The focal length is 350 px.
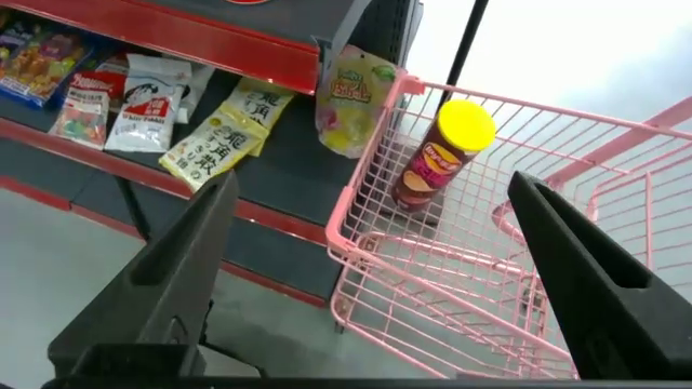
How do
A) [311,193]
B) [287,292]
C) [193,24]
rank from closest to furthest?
[193,24] < [311,193] < [287,292]

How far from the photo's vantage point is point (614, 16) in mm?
1782

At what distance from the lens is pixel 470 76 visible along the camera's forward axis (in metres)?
1.606

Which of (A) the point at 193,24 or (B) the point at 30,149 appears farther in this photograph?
(B) the point at 30,149

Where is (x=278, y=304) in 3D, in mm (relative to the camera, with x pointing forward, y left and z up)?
(1086, 205, -333)

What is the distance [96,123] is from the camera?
0.721 m

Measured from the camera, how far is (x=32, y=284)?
1080mm

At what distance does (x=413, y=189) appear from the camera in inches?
20.33

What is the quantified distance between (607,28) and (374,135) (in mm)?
1930

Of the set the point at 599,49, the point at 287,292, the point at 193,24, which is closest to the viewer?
the point at 193,24

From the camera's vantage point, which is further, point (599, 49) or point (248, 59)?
point (599, 49)

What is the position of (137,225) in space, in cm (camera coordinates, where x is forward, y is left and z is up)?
(105.9, 62.3, -8.8)

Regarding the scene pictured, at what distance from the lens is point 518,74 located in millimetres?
1620

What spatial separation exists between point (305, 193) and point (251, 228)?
436mm

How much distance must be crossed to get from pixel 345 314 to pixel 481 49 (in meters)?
1.393

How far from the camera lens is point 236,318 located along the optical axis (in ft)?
3.510

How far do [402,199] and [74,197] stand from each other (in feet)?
3.572

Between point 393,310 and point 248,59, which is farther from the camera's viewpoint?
point 393,310

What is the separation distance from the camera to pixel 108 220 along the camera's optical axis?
3.593ft

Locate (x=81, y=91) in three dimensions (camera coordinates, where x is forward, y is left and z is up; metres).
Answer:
(0.734, 0.551, 0.219)

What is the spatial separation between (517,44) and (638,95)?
57.0cm

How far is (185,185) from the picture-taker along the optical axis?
68.9 cm

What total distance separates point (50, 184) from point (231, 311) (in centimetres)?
71.1
